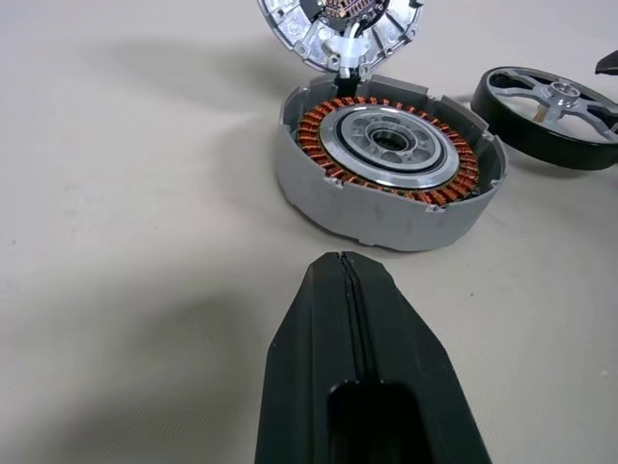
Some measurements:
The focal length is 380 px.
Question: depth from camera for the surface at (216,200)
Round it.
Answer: 15 cm

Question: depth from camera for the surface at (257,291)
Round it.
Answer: 13 cm

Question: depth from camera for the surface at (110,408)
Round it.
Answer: 10 cm

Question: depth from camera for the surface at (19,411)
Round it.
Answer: 9 cm

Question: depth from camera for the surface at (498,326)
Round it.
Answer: 13 cm

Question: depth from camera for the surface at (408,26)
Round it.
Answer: 19 cm

